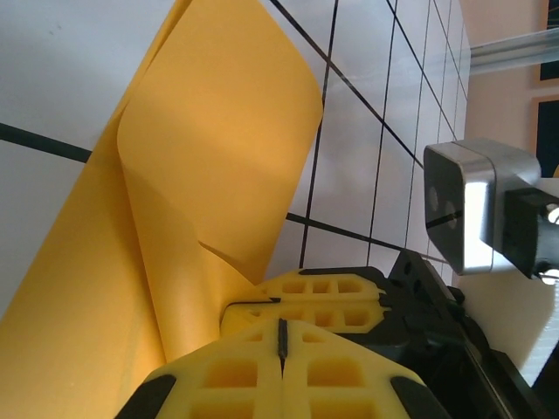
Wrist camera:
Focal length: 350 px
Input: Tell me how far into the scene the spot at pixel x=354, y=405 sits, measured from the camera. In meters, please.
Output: 0.058m
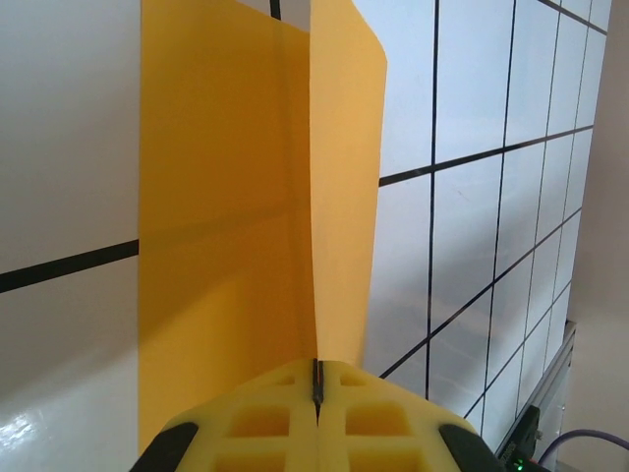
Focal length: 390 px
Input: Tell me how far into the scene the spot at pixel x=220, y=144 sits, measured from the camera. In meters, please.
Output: 0.112m
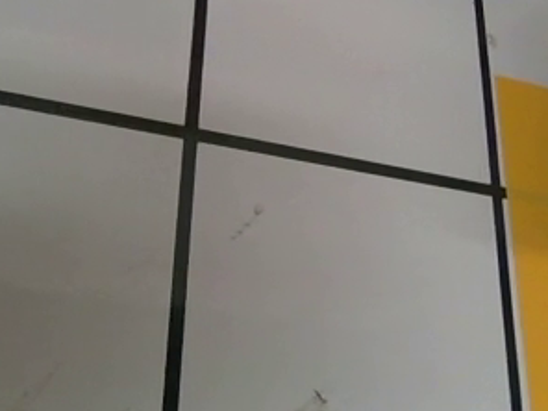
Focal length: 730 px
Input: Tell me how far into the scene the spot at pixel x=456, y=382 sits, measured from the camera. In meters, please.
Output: 0.205m
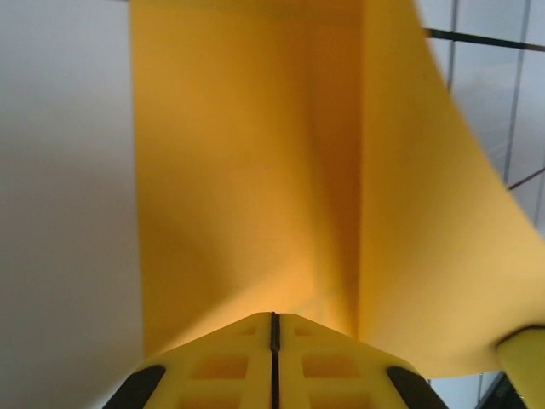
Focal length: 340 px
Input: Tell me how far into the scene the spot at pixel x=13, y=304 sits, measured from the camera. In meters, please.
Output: 0.070m
